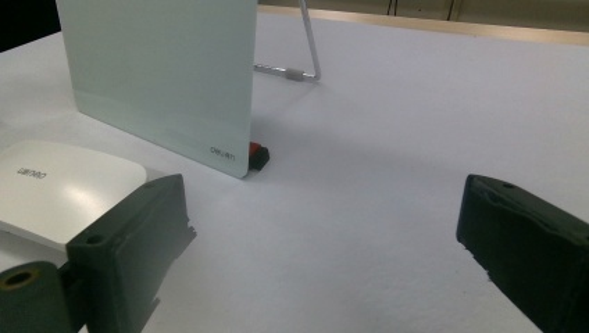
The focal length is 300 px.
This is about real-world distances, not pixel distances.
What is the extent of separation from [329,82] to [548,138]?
178mm

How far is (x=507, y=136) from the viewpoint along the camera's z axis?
0.217 metres

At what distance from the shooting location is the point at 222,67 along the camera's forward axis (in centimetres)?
18.4

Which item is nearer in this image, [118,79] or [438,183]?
[438,183]

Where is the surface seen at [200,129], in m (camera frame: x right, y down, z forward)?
(-0.065, -0.026, 0.212)

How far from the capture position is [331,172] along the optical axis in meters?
0.206

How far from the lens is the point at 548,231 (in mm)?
65

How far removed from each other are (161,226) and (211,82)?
0.136m

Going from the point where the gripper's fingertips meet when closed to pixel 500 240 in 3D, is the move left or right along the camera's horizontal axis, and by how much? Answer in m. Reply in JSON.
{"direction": "right", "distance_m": 0.045}

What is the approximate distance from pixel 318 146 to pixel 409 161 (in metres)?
0.065

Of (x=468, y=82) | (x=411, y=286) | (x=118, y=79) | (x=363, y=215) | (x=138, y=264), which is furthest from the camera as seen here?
(x=468, y=82)

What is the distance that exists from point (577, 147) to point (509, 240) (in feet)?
0.625

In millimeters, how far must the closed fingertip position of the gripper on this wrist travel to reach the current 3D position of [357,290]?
67

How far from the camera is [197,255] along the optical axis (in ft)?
0.547

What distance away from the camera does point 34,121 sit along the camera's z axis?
28.9cm

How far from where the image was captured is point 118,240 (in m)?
0.060

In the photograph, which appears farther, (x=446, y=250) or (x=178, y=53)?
(x=178, y=53)

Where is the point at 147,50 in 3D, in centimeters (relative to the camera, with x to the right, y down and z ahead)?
(-10.3, -8.2, 21.3)

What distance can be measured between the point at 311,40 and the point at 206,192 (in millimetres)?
162

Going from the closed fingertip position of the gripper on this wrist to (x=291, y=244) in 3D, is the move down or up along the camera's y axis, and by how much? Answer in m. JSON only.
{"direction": "down", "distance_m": 0.037}

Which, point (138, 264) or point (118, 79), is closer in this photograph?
point (138, 264)

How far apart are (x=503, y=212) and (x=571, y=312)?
0.024m

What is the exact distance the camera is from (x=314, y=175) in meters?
0.206

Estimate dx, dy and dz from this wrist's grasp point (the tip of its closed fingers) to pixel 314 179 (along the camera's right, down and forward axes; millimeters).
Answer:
(5, 3, 90)

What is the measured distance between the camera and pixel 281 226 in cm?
17.7

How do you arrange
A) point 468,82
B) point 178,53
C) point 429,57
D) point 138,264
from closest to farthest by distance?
point 138,264
point 178,53
point 468,82
point 429,57

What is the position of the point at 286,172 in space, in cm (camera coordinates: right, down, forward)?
(-0.5, 0.5, 20.9)
